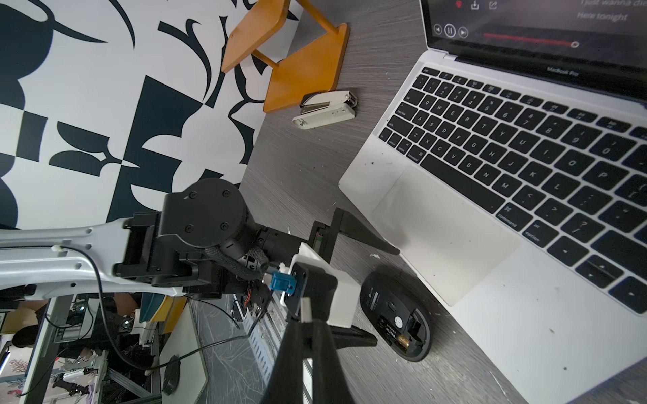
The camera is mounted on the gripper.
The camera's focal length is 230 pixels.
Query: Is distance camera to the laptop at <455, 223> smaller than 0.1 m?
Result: No.
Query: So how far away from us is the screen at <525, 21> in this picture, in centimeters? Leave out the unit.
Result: 19.2
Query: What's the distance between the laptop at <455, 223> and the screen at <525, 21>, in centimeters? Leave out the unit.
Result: 17.5
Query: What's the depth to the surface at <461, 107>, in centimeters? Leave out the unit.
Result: 26.2
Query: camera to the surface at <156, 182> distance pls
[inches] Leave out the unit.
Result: 25.1
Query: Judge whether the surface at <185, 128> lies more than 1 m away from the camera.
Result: No.
